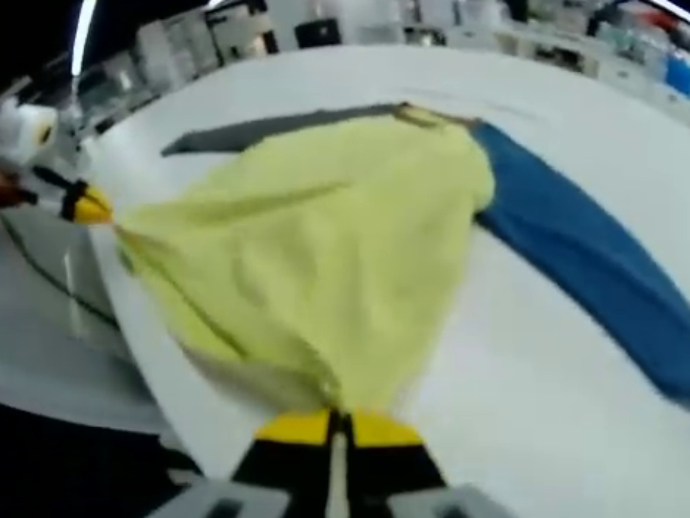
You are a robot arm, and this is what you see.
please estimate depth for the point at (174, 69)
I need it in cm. 415.7 centimetres
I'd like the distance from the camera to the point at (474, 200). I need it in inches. 9.6 inches
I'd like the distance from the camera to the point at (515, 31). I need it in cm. 162.9 centimetres
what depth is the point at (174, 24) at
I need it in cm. 369.9 centimetres
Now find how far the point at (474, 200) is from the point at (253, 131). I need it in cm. 39.2 centimetres
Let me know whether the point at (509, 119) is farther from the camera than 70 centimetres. No
